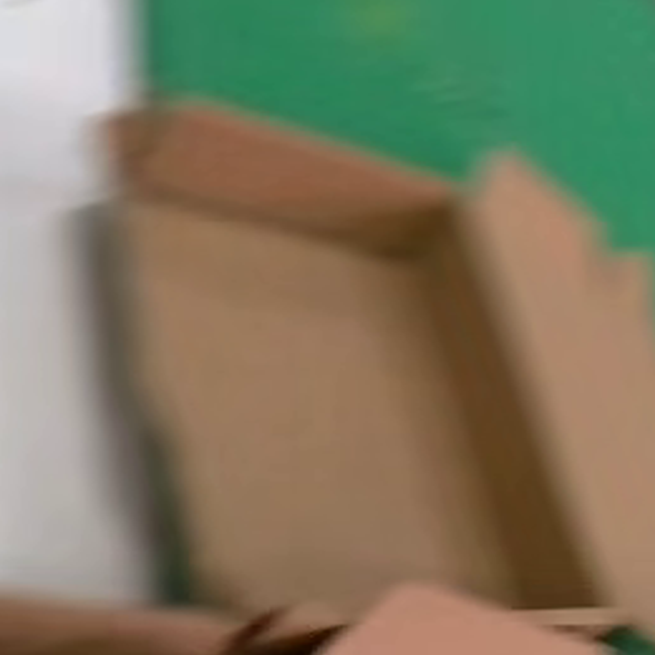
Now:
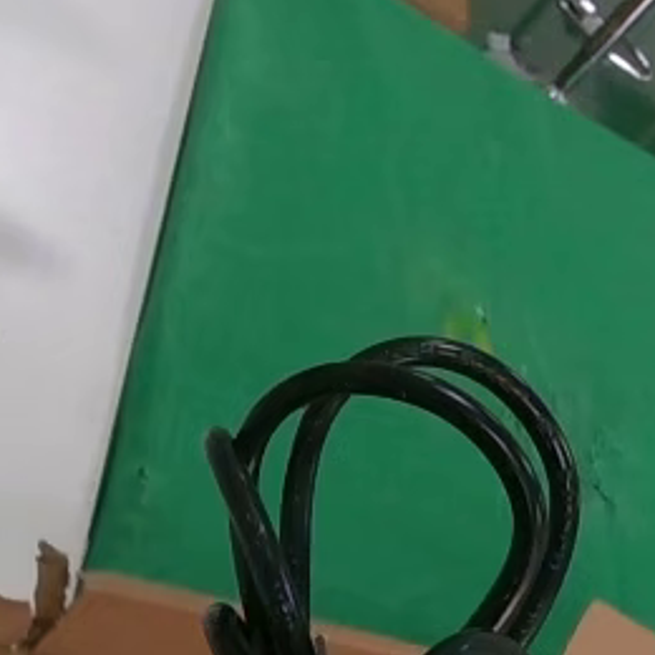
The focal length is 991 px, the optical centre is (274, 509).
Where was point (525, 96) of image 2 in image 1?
out of view
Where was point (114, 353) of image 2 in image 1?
[129, 23]
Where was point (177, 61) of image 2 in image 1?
out of view
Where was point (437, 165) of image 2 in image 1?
out of view
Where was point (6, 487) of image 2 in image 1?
[84, 106]
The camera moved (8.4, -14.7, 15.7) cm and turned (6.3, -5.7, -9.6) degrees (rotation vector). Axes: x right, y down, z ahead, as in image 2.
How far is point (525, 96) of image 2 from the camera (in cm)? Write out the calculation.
Match in image 1: out of view, so can't triangulate
Estimated depth: about 69.6 cm
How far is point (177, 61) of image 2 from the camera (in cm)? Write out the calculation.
Match in image 1: out of view, so can't triangulate
Estimated depth: about 53.2 cm
